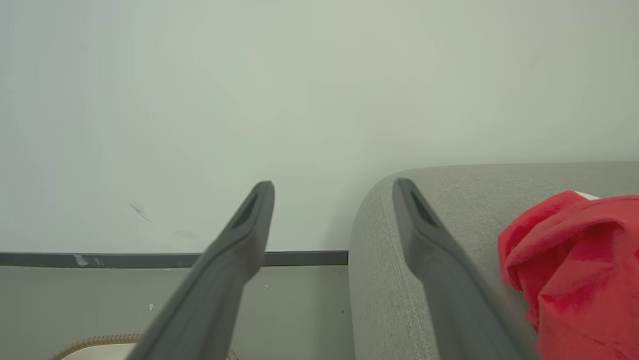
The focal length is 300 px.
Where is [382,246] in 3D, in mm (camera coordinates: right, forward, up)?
(74, 349, -78)

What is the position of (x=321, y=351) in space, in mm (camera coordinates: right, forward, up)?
(5, 562, -323)

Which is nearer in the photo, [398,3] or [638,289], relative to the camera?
[638,289]

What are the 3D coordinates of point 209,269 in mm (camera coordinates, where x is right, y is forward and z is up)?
(-26, 71, -21)

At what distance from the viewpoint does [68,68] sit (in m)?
0.483

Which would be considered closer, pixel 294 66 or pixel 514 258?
pixel 514 258

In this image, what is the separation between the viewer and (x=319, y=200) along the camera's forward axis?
62.2cm

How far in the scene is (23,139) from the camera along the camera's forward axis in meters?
0.556

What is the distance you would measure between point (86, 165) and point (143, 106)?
7.78 inches

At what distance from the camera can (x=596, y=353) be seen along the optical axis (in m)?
0.150

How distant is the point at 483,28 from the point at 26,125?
31.89 inches

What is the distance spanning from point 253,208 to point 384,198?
1.091 ft

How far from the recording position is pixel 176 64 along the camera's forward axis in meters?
0.478

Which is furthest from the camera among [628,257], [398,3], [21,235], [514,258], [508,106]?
[21,235]

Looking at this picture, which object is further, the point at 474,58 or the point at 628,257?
the point at 474,58

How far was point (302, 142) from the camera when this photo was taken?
0.549 m

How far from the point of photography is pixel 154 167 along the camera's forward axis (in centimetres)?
58.5

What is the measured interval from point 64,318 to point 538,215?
866 millimetres

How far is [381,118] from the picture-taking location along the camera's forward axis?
51.9 cm

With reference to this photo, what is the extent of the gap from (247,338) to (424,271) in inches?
23.76

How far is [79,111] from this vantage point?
524mm

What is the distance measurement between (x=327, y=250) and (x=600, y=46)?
0.611m

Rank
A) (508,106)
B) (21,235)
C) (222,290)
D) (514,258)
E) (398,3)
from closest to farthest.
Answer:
(222,290) → (514,258) → (398,3) → (508,106) → (21,235)
